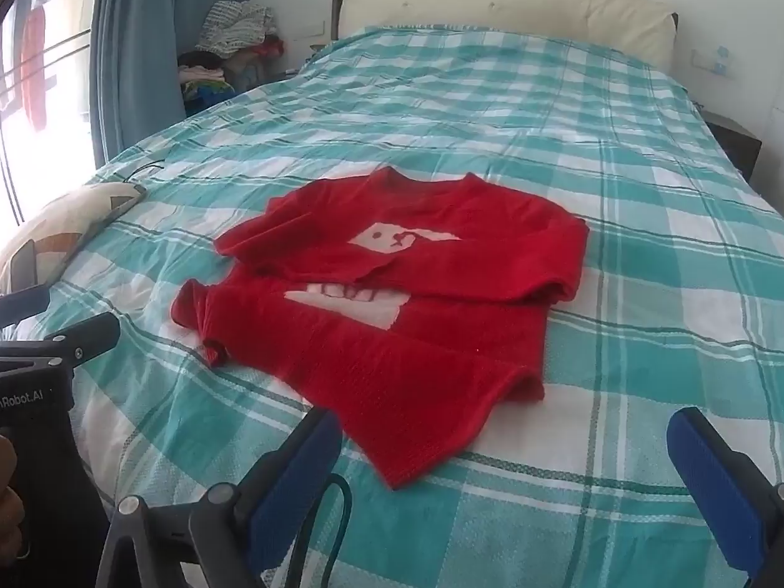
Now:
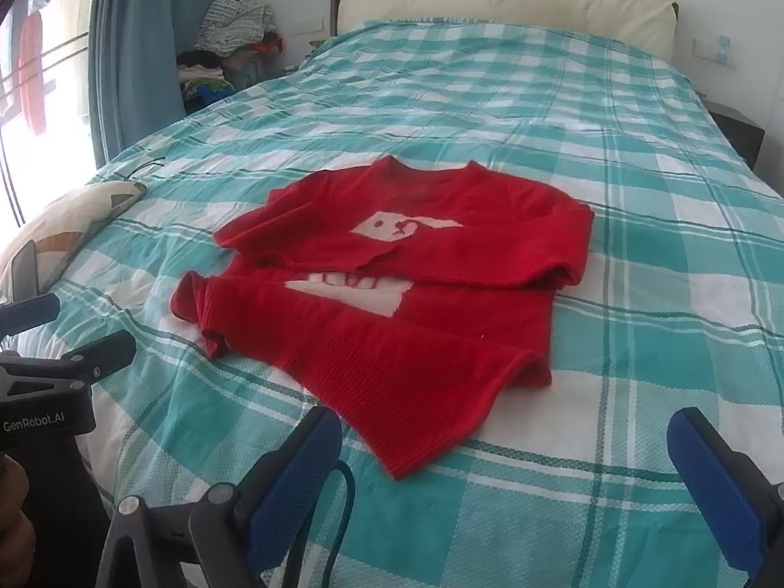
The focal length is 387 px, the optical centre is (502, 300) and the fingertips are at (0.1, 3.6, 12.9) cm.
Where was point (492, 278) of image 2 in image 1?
[488, 292]
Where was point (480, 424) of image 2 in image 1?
[474, 436]
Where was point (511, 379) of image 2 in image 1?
[505, 393]
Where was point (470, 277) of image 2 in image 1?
[466, 291]
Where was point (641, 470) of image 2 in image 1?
[630, 482]
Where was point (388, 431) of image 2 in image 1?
[386, 442]
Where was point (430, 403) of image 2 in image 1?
[427, 416]
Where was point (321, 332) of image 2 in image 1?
[320, 343]
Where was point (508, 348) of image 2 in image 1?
[503, 362]
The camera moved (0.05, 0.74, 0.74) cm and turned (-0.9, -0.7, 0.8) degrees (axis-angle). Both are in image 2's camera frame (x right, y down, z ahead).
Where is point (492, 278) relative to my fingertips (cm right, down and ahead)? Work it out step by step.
Match in image 1: (488, 292)
Lens distortion: small
Corrected for the turn = (488, 292) rotated by (0.9, 0.7, -0.8) degrees = (493, 286)
Parallax in y = 286 - 278 = 8 px, too small to triangulate
Estimated depth ≈ 35.3 cm
Right of the camera = (x - centre x) * depth / focal length = (492 - 502) * 35.3 / 387 = -0.9 cm
Down from the camera = (y - centre y) * depth / focal length = (278 - 300) * 35.3 / 387 = -2.0 cm
From the fingertips = (right, down, depth) - fingertips = (-0.9, -2.0, 35.3) - (0.1, 3.6, 12.9) = (-1.0, -5.6, 22.4) cm
Between the fingers? no
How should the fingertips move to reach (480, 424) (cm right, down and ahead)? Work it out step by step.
Match in image 1: (474, 436)
Lens distortion: small
Corrected for the turn = (474, 436) rotated by (0.9, 0.7, -0.8) degrees = (481, 429)
Parallax in y = 429 - 424 = 5 px, too small to triangulate
Estimated depth ≈ 24.1 cm
Right of the camera ≈ -1.5 cm
Down from the camera ≈ 8.1 cm
From the fingertips = (right, down, depth) - fingertips = (-1.5, 8.1, 24.1) - (0.1, 3.6, 12.9) = (-1.6, 4.5, 11.2) cm
Between the fingers? no
